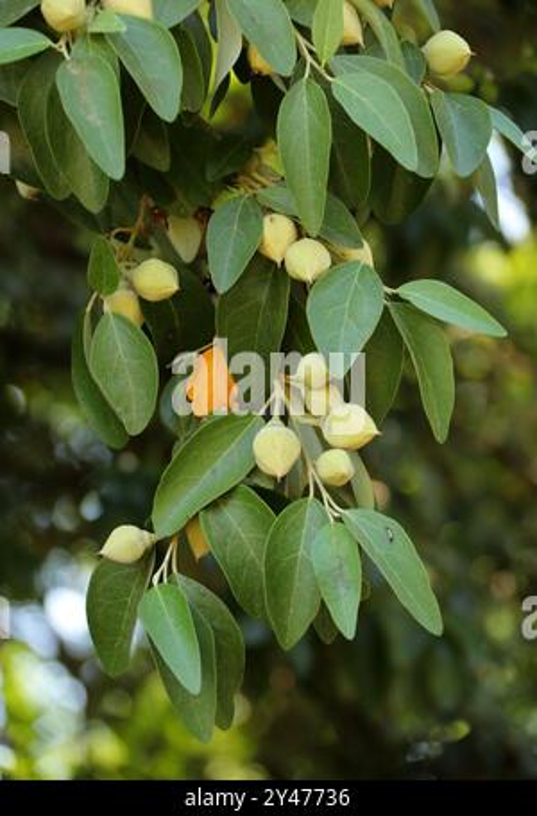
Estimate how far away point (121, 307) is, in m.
1.101
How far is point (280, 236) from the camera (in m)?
1.078
